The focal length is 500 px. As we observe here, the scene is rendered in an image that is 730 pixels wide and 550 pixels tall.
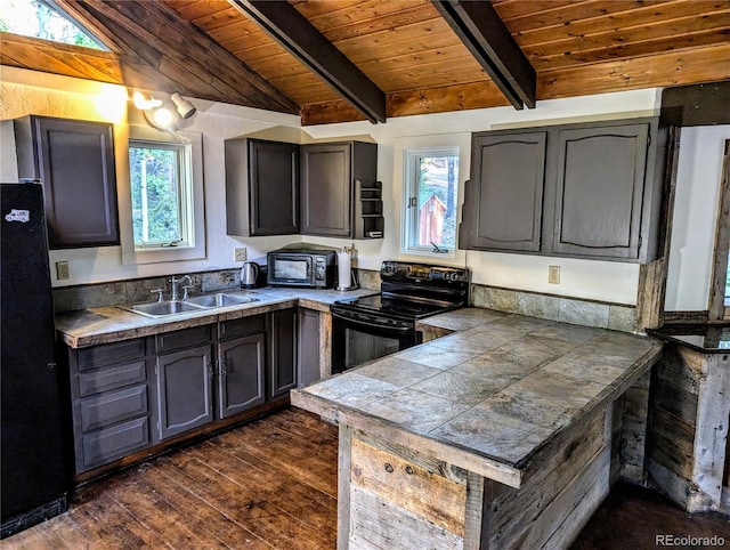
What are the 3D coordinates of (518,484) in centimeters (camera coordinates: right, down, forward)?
(42, 58, 138)

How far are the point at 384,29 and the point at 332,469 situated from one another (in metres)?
2.63

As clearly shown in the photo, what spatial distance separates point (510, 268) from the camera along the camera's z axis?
3314 millimetres

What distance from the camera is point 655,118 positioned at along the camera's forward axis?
7.89 ft

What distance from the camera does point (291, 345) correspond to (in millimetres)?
3809

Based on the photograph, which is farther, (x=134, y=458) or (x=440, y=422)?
(x=134, y=458)

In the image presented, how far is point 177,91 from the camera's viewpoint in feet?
11.5

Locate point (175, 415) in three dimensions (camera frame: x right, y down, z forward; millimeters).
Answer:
(-1186, 880, 3135)

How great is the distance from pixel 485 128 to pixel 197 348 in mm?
2363

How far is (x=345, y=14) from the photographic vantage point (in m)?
2.90

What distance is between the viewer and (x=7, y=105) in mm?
2750

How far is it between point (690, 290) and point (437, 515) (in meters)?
2.23

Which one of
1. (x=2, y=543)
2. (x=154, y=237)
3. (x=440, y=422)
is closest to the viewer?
(x=440, y=422)

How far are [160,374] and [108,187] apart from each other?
1150 millimetres

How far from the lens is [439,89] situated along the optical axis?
138 inches

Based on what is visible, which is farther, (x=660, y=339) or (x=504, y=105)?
(x=504, y=105)

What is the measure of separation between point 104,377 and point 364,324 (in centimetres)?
157

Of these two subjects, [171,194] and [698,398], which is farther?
[171,194]

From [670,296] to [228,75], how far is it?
3344 millimetres

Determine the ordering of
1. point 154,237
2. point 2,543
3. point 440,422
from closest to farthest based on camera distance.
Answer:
point 440,422, point 2,543, point 154,237

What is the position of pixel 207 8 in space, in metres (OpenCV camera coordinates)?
(-1.01, -1.70, 3.20)

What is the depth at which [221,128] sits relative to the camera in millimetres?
3818

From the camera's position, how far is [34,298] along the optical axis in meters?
2.42
